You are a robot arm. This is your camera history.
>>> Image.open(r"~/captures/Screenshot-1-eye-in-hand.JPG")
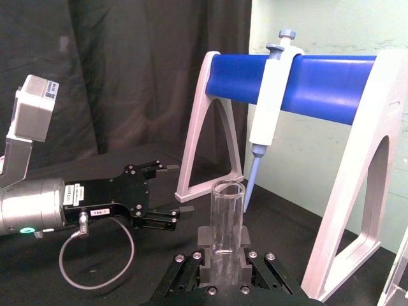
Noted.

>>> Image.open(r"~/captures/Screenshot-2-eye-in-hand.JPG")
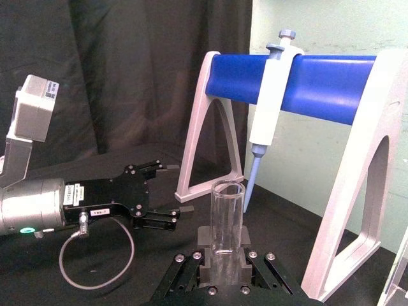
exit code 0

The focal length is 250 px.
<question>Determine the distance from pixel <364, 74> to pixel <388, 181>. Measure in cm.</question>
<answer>About 14.5 cm, straight-line.</answer>
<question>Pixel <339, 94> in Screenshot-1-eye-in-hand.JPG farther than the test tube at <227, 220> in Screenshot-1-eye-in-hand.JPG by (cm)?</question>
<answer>13.3 cm more distance.</answer>
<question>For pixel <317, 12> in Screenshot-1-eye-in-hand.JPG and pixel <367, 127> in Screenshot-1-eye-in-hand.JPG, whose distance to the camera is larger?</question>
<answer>Pixel <317, 12> in Screenshot-1-eye-in-hand.JPG is more distant.</answer>
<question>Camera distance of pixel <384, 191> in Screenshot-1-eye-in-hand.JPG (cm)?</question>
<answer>Pixel <384, 191> in Screenshot-1-eye-in-hand.JPG sits about 30.8 cm away.</answer>
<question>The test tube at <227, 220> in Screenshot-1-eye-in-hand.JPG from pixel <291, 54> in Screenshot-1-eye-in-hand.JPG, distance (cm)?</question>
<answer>I'd say 24.0 cm.</answer>
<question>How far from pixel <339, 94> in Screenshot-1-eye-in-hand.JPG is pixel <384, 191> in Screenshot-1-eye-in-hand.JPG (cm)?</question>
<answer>Somewhere around 14.4 cm.</answer>
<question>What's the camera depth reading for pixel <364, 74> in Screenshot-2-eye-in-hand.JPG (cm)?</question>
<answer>Depth: 24.4 cm.</answer>
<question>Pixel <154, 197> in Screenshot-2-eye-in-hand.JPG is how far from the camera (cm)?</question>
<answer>Approximately 50.8 cm.</answer>
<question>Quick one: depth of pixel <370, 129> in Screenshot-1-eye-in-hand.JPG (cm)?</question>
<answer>That's 23.3 cm.</answer>
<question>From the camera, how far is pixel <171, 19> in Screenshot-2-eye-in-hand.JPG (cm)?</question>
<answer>Approximately 69.9 cm.</answer>
